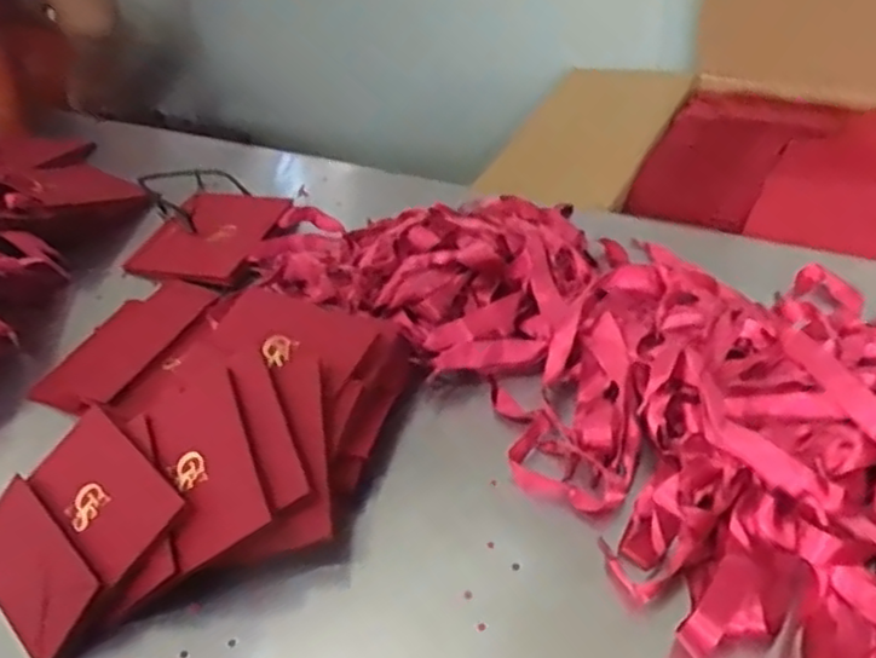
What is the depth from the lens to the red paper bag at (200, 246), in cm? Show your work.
Opposite edges: (124, 268), (290, 202)
Real span across the line of sight ≈ 18.6 cm
Apparent span = √((290 − 124)² + (268 − 202)²) = 179 px
Focal length ≈ 810 px
Distance from the camera = focal length × real span / apparent span = 810 × 18.6 / 179 = 84.2 cm
